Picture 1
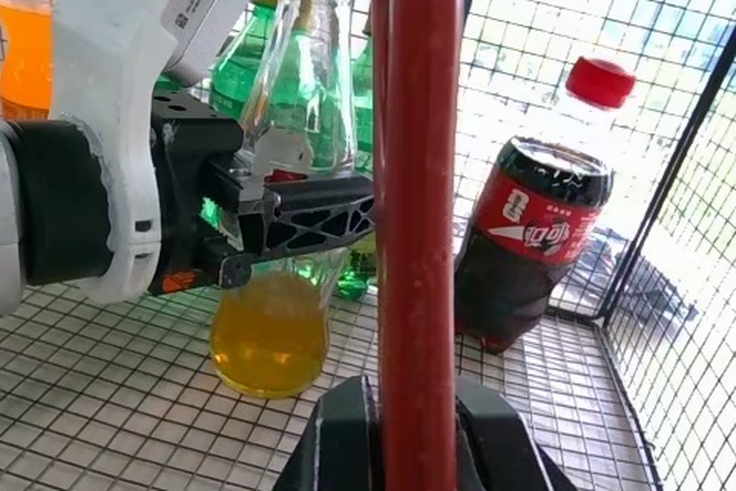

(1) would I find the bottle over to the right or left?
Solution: right
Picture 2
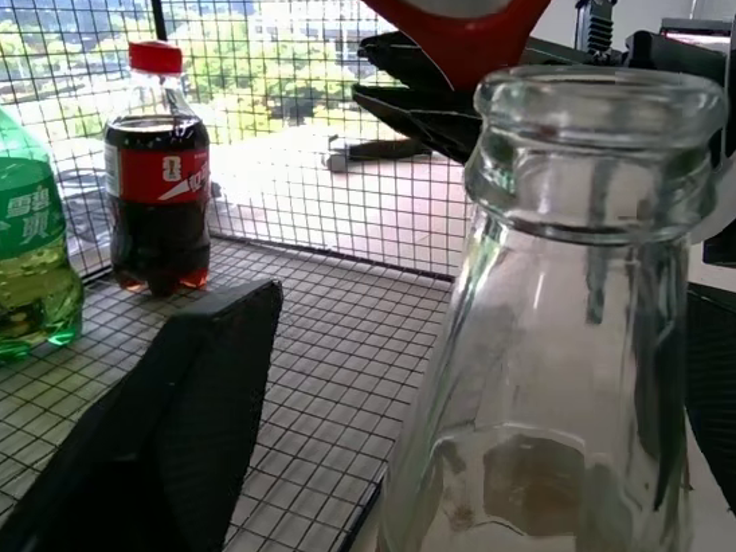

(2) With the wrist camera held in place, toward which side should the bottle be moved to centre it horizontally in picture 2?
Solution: right
